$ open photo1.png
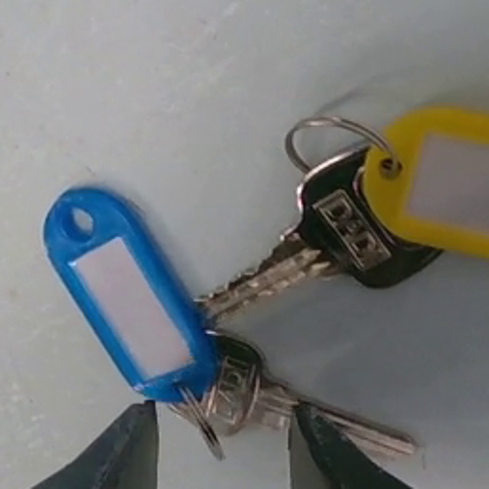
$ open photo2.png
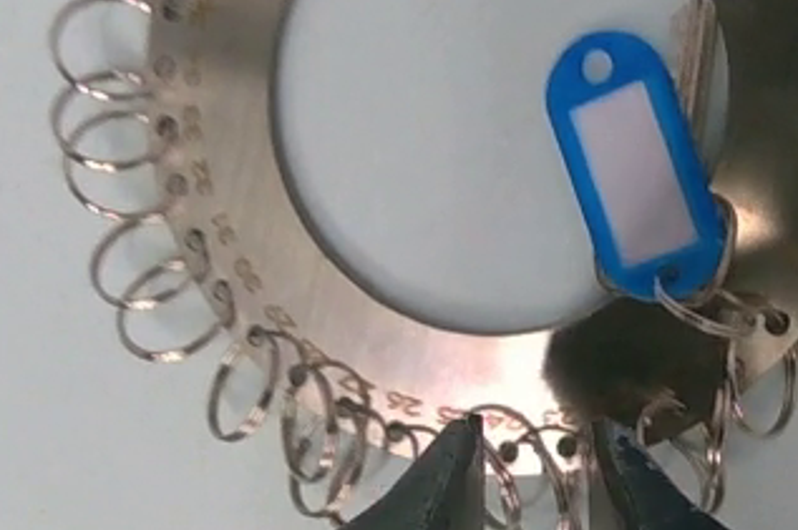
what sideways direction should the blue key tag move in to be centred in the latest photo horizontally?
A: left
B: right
A
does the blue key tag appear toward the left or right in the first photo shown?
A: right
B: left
B
